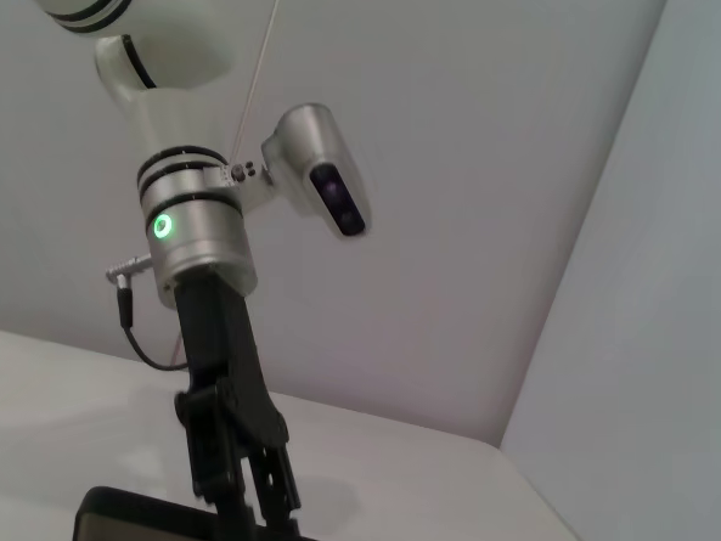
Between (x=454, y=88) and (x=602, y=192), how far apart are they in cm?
18.7

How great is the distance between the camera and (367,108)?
70.0 cm

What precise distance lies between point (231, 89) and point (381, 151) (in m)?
0.15

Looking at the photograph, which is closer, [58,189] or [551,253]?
[58,189]

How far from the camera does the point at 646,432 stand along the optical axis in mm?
608

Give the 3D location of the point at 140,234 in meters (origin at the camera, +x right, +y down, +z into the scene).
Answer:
(-0.206, -0.034, 0.695)

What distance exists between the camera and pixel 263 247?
0.72m

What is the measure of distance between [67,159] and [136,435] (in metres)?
0.26

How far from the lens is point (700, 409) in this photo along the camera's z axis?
559 mm

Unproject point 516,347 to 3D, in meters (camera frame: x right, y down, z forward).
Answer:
(0.170, 0.084, 0.801)

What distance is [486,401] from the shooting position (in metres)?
0.81

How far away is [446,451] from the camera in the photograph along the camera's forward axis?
76.1 centimetres

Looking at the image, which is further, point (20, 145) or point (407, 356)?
point (407, 356)

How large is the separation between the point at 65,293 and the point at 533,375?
481 millimetres

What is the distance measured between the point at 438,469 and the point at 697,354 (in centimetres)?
26.3

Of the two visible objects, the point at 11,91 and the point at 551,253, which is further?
the point at 551,253

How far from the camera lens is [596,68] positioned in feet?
2.41

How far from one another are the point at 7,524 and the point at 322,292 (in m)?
0.37

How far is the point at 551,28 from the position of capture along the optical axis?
2.345ft

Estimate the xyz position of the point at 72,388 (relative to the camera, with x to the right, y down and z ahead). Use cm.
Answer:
(-24.2, 9.9, 62.5)

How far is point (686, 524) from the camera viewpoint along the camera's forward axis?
545mm
